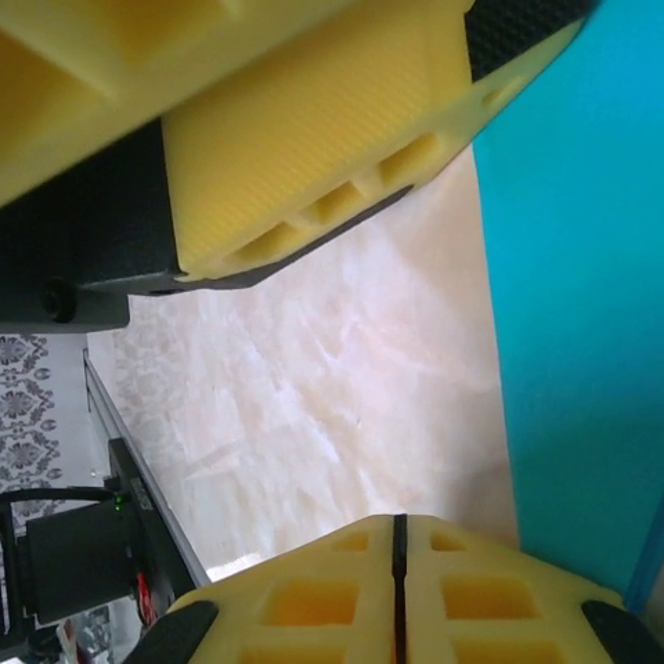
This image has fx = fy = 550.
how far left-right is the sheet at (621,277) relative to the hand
0.026 m right

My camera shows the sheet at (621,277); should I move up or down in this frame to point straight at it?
up

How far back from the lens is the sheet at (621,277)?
0.065 m

